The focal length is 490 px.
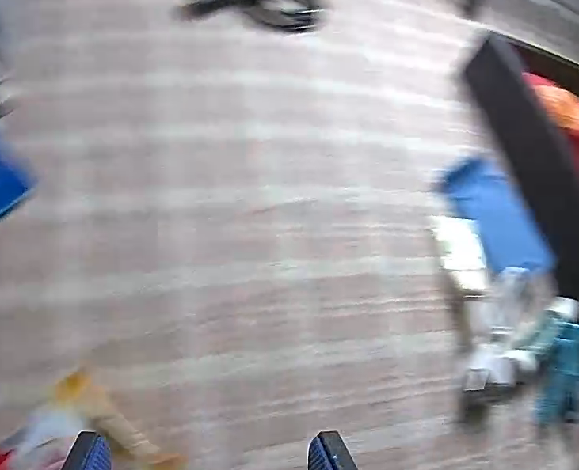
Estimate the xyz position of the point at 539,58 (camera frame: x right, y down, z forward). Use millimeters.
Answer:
(210, -151, 346)

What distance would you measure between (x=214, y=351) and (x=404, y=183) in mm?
146

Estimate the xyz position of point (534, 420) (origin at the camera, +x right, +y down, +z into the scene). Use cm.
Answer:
(13.5, 9.2, 22.3)

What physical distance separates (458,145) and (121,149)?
20.8cm

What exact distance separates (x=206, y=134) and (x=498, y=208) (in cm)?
16.9

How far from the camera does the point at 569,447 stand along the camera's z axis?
224mm

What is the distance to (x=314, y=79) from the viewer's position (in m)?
0.289

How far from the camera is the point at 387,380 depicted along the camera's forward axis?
0.206 meters

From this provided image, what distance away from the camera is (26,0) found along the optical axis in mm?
259

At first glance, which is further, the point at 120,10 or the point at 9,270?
the point at 120,10

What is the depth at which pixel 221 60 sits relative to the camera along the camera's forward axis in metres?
0.273

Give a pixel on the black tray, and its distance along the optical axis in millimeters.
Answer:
[559,222], 270 millimeters

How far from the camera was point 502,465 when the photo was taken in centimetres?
20.5

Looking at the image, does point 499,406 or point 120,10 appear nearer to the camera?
point 499,406

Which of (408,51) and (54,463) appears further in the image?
(408,51)

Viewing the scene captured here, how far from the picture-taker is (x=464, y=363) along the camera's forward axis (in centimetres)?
22.4

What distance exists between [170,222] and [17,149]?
0.085 meters

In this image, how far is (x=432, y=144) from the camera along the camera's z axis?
0.294 m
